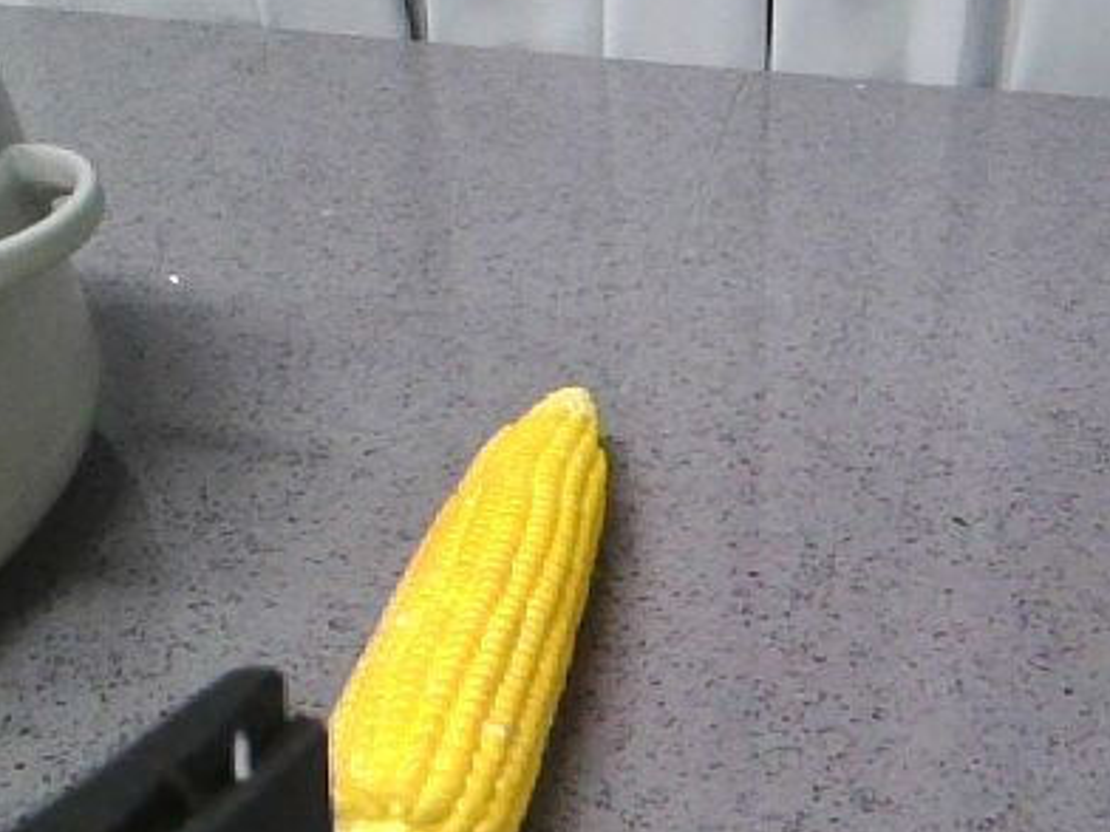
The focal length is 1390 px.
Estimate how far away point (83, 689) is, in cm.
38.5
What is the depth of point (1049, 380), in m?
0.523
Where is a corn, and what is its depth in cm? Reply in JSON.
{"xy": [440, 720], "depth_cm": 31.9}
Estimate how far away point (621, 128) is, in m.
0.696
